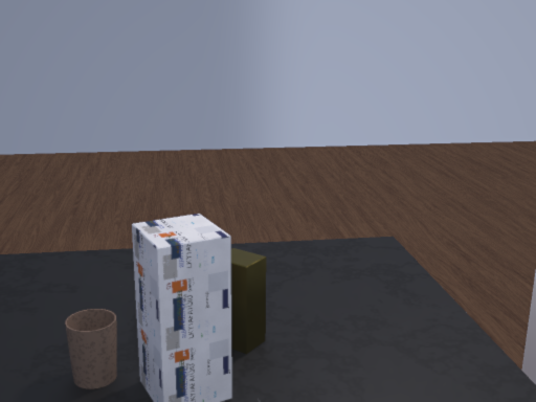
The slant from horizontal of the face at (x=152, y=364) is 90°.
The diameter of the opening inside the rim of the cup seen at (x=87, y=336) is 42 millimeters.
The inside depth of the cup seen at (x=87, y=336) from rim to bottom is 57 millimeters.
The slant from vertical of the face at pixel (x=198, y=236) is 88°.
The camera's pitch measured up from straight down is 73°.
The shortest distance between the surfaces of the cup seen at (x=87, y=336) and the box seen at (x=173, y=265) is 21 millimeters.
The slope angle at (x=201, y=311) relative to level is 90°.
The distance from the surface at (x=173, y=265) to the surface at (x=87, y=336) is 123 millimeters.
